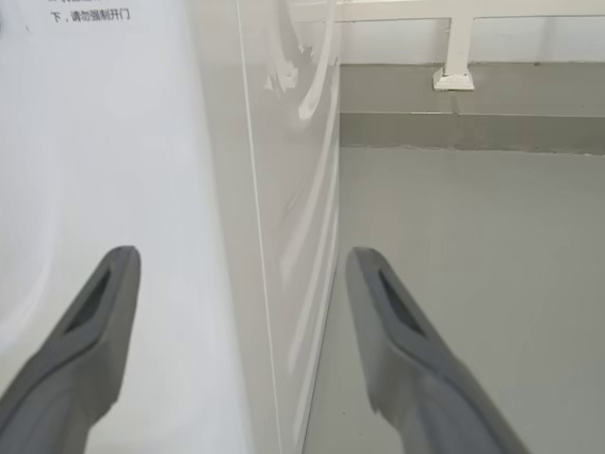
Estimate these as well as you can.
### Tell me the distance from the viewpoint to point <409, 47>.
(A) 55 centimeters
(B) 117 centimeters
B

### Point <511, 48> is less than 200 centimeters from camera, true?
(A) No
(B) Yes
B

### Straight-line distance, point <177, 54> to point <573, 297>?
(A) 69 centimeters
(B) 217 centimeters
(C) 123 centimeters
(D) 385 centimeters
A

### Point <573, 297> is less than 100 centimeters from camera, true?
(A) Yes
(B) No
A

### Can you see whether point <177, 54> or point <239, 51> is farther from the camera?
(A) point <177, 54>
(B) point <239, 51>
B

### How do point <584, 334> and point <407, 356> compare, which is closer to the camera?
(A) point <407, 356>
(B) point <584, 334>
A

